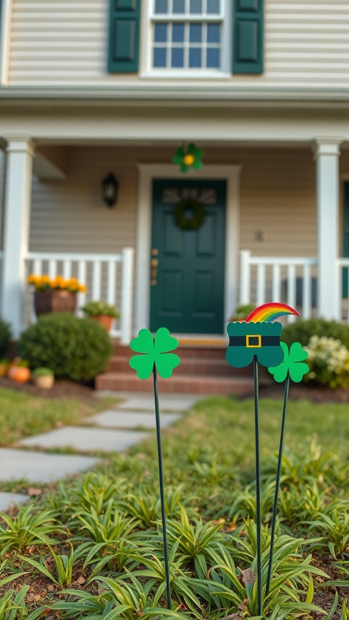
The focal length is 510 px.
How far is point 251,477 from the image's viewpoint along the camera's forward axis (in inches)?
92.2

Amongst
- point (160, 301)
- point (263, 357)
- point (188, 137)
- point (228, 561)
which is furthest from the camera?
point (160, 301)

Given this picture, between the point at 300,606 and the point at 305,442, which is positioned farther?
the point at 305,442

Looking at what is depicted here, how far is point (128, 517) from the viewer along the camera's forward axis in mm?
1792

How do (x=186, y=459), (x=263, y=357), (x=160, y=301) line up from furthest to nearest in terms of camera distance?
(x=160, y=301) → (x=186, y=459) → (x=263, y=357)

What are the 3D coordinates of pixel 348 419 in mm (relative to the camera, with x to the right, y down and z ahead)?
(1333, 840, 3904)

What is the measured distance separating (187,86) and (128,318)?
9.39 feet

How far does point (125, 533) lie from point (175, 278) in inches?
235

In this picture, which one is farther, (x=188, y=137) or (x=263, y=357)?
(x=188, y=137)

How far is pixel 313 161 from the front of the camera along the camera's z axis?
7523 millimetres

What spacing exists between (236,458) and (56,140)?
4955 millimetres

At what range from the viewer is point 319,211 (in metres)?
5.83

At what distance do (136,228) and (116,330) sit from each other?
1605mm

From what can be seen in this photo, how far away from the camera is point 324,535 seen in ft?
5.42

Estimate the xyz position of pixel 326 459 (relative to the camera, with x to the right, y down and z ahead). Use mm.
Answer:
(685, 674, 2287)

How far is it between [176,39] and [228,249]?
9.34ft

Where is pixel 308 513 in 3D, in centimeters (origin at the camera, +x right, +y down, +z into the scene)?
(46, 71, 177)

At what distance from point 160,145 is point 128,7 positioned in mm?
1730

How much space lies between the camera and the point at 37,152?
21.7 feet

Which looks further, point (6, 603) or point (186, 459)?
point (186, 459)

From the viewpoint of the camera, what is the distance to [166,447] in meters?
2.92

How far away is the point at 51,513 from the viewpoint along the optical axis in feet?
5.80

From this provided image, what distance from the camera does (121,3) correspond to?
6266 millimetres
